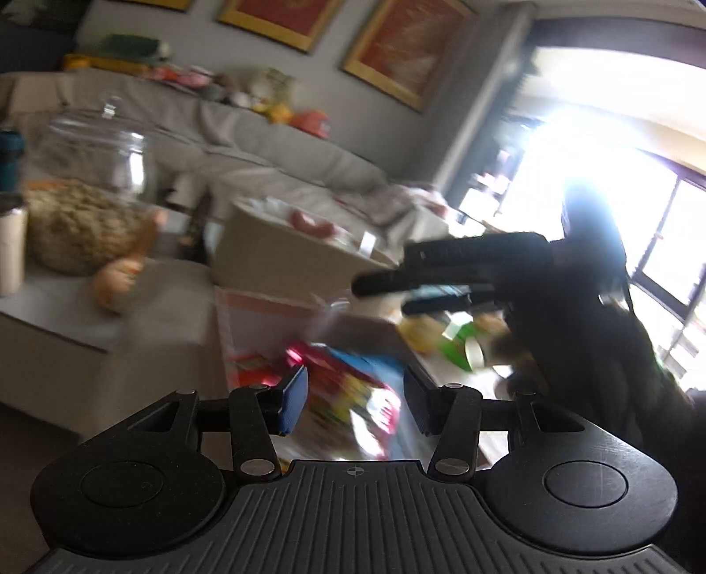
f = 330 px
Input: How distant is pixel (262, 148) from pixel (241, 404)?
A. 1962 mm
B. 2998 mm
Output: A
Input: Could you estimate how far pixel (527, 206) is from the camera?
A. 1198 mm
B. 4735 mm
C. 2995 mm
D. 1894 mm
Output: C
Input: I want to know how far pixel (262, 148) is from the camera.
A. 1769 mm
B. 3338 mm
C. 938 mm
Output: A
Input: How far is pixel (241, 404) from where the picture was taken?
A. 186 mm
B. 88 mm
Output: B
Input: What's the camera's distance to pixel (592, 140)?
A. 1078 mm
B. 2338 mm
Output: B
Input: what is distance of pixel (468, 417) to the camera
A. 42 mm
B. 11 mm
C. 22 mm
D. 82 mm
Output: D
